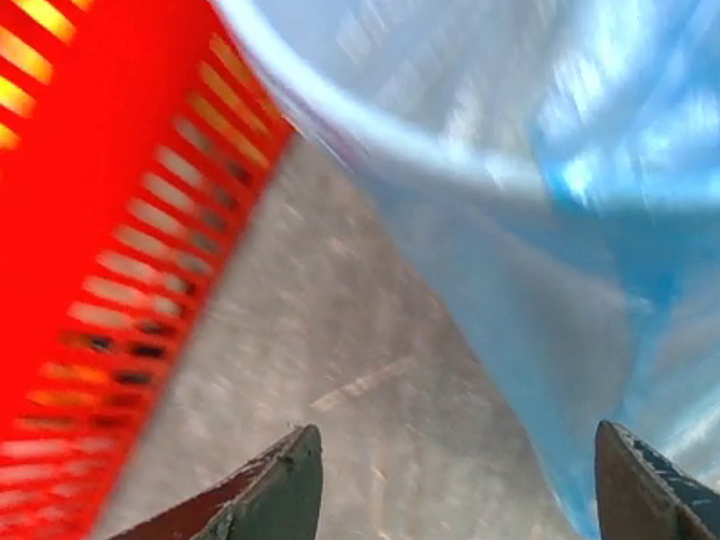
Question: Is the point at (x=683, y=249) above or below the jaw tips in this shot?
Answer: Above

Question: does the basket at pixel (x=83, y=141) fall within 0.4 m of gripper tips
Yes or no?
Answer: Yes

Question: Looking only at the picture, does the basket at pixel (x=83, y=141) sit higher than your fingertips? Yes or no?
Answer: Yes

